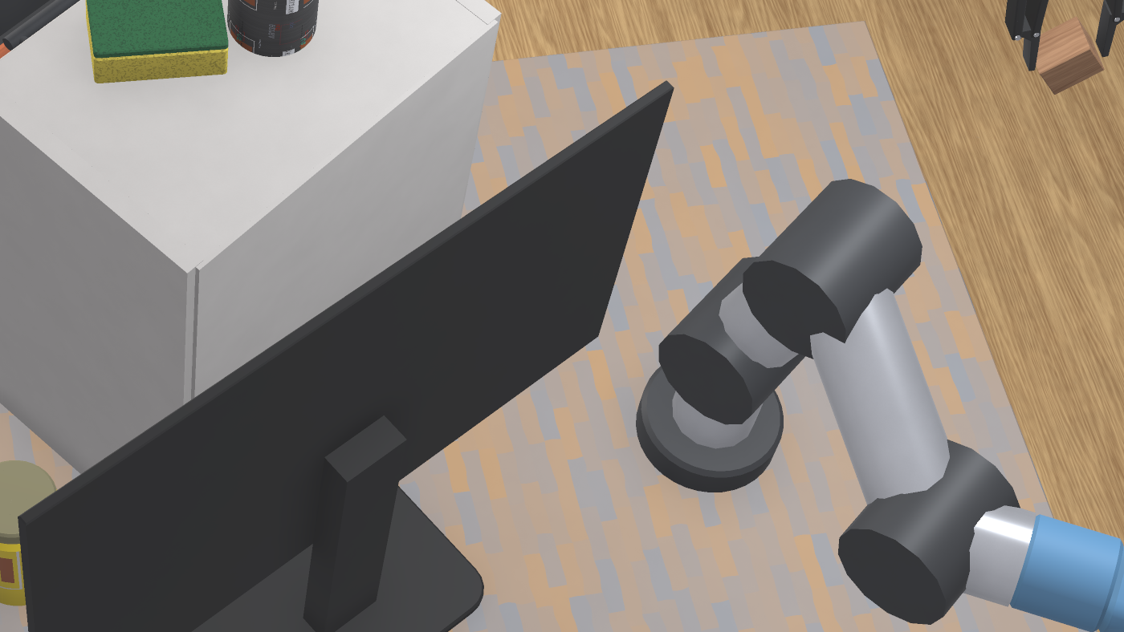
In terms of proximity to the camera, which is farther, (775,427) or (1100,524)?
(1100,524)

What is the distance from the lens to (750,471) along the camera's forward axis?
205.5 centimetres

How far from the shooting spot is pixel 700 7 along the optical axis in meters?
3.493

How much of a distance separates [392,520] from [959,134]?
5.409 feet

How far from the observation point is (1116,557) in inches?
69.39

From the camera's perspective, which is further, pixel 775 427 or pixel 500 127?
pixel 500 127

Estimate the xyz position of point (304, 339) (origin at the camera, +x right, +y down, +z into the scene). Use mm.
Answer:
(-162, 15, 1550)

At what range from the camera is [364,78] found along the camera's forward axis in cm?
171.4

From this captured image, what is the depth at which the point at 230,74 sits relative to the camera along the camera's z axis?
1.699 metres

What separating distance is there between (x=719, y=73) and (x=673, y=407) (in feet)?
1.303

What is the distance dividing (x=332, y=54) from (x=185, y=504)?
0.338m

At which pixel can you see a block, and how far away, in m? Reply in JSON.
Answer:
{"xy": [1067, 56], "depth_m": 1.954}

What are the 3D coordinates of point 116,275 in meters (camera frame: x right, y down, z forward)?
(-0.307, -0.028, 1.691)

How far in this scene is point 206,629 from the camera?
1.933 meters

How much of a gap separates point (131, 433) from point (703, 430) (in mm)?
477

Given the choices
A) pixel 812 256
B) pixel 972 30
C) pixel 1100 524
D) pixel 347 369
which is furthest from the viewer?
pixel 972 30

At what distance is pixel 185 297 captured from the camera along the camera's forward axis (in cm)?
163.6

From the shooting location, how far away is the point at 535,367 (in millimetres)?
1919
